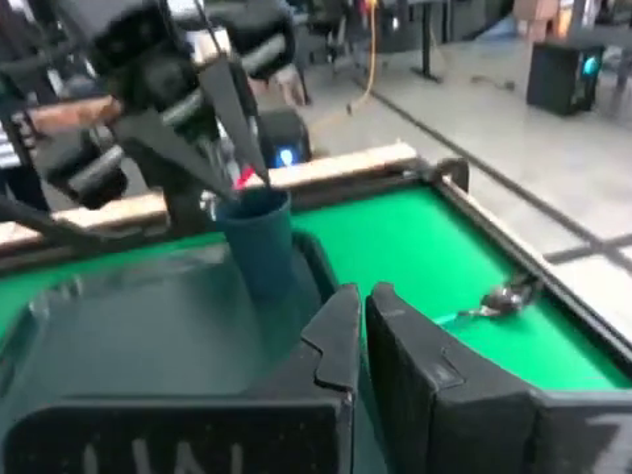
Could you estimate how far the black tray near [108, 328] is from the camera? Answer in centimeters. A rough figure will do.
49 centimeters
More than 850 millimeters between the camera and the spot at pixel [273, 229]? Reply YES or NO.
NO
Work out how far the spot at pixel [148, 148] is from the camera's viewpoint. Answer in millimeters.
254 millimeters
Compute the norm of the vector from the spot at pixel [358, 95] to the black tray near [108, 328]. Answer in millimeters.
4015 millimeters
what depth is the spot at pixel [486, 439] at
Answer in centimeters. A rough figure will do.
5 centimeters
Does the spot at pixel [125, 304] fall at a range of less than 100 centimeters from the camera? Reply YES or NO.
YES
